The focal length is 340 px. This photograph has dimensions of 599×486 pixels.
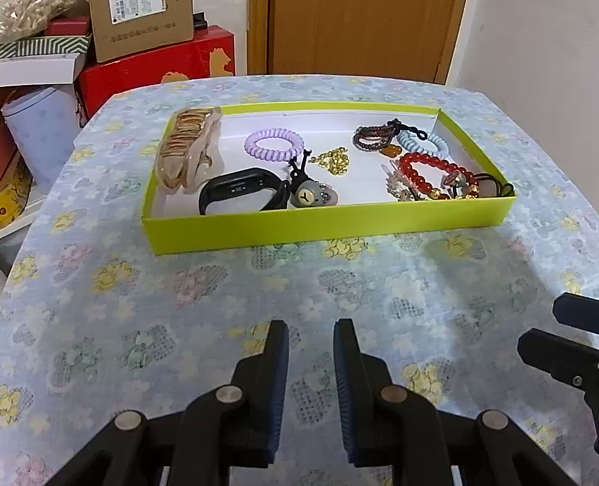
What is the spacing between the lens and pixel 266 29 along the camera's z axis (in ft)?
2.791

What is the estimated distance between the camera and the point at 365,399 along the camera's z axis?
0.077 meters

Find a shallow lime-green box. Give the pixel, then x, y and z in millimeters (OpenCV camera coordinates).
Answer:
[330, 226], at (20, -11, 215)

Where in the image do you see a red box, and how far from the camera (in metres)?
(161, 69), 0.673 metres

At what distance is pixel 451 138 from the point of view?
306 millimetres

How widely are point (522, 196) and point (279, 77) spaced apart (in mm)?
345

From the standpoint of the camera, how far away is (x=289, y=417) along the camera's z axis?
0.148 m

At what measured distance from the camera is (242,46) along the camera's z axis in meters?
0.879

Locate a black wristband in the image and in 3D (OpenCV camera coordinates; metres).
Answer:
(239, 189), at (-0.044, -0.039, 0.242)

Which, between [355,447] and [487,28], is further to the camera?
[487,28]

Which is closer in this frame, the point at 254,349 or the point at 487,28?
the point at 254,349

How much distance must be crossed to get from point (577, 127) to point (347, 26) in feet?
2.957

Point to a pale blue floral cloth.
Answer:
[205,305]

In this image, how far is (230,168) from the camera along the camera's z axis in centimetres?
27.3

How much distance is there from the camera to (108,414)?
13.8cm

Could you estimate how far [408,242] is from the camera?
9.04 inches

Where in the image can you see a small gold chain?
(333,161)

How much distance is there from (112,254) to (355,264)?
168 millimetres

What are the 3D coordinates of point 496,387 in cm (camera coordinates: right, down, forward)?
(11.4, 8.5, 15.7)

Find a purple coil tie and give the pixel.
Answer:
(274, 145)

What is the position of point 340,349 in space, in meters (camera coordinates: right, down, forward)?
(0.013, 0.033, 0.100)

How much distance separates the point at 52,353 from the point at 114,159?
20.2 cm

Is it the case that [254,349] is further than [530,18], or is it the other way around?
[530,18]
